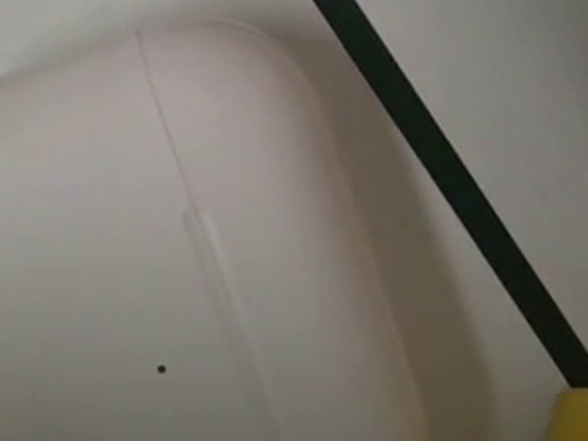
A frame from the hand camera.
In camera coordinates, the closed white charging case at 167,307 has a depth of 3 in.
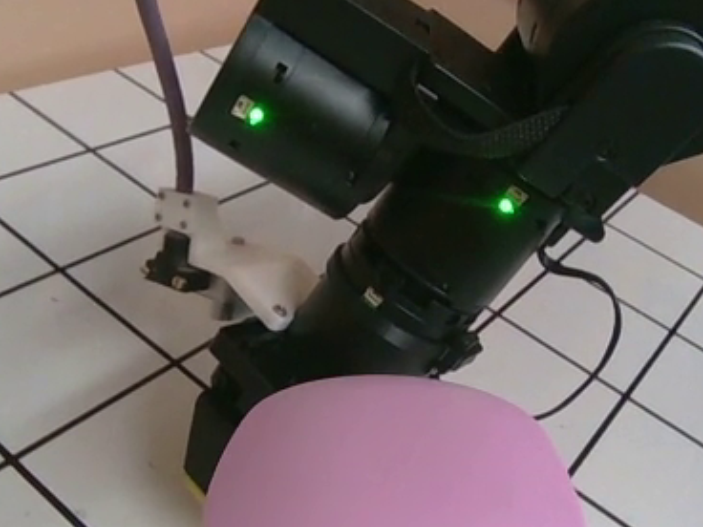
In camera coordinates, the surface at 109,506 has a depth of 13 in.
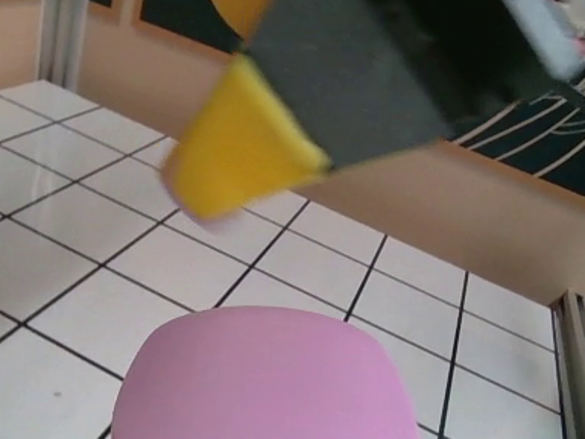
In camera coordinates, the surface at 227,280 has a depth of 21 in.
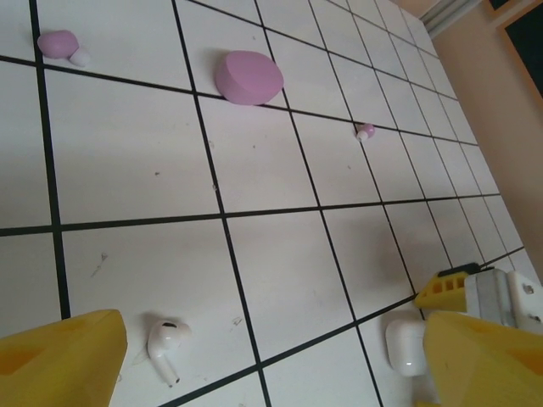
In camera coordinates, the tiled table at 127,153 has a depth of 8 in.
